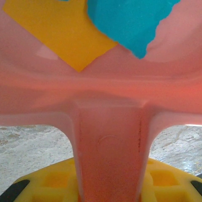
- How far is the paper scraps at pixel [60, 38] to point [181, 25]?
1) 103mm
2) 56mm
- 2) 56mm
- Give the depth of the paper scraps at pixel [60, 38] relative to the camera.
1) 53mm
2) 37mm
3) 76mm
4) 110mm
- 3) 76mm
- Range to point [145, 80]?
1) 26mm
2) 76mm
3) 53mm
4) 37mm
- 2) 76mm
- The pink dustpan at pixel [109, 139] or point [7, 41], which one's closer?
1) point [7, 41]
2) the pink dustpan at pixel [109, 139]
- 2) the pink dustpan at pixel [109, 139]
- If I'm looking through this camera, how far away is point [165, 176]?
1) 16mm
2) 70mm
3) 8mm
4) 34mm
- 2) 70mm
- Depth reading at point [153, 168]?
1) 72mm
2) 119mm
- 1) 72mm
